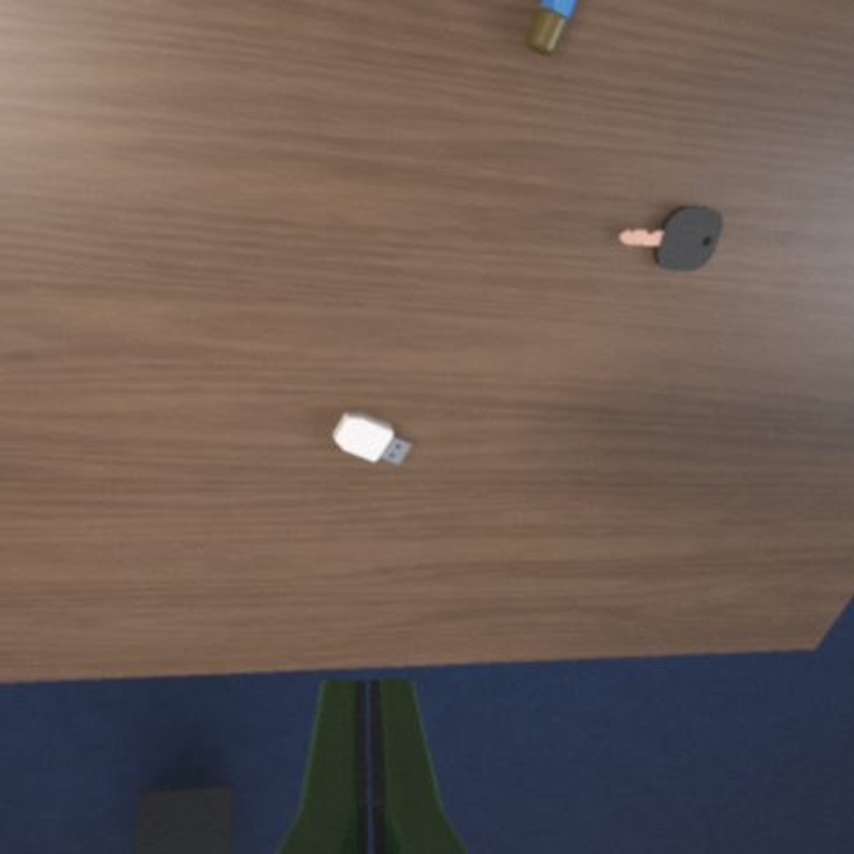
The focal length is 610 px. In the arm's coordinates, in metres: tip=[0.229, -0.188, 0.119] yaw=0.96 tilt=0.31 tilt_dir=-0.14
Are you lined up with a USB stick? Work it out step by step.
USB stick: at (370, 438)
Where the gripper would land: (306, 371)
Gap right in the picture: about 0.027 m
Gap up in the picture: about -0.031 m
Picture right, in the arm's axes = (cos(yaw), sin(yaw)) = (cos(0.96), sin(0.96)) = (0.574, 0.819)
Picture up, in the arm's axes = (-sin(yaw), cos(yaw)) = (-0.819, 0.574)
Move = gap right * picture right + gap up * picture up = 0.027 * (0.574, 0.819) + (-0.031) * (-0.819, 0.574) = (0.041, 0.004) m
Target = tip + move = (0.229, -0.188) + (0.041, 0.004) = (0.270, -0.184) m
Length of the move = sqrt(0.041^2 + 0.004^2) = 0.041 m
Lined up (within 0.02 m)? 0.041 >= 0.02, so no
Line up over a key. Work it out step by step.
Key: at (680, 237)
Where the gripper would land: (306, 371)
Gap right in the picture: about 0.157 m
Gap up in the picture: about 0.049 m
Picture right, in the arm's axes = (cos(yaw), sin(yaw)) = (cos(0.96), sin(0.96)) = (0.574, 0.819)
Picture up, in the arm's axes = (-sin(yaw), cos(yaw)) = (-0.819, 0.574)
Move = gap right * picture right + gap up * picture up = 0.157 * (0.574, 0.819) + 0.049 * (-0.819, 0.574) = (0.050, 0.157) m
Target = tip + move = (0.229, -0.188) + (0.050, 0.157) = (0.279, -0.031) m
Length of the move = sqrt(0.050^2 + 0.157^2) = 0.165 m
Lined up to begin with (within 0.02 m)? 0.165 >= 0.02, so no
